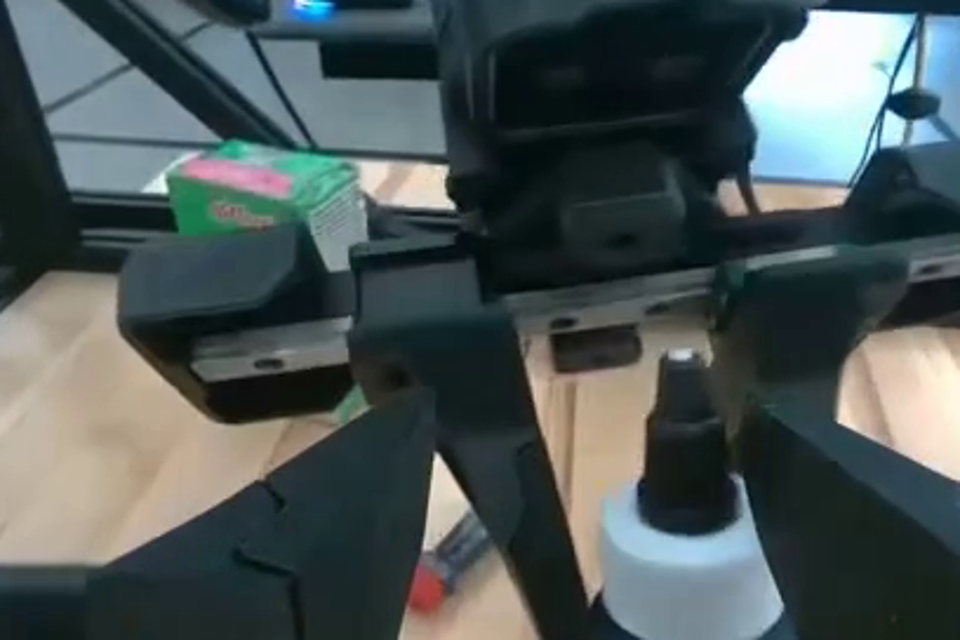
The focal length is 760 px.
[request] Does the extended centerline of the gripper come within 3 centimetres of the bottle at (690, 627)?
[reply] no
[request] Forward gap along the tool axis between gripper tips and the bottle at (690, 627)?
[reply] 0.3 inches
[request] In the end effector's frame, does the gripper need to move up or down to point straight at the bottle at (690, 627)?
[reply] down
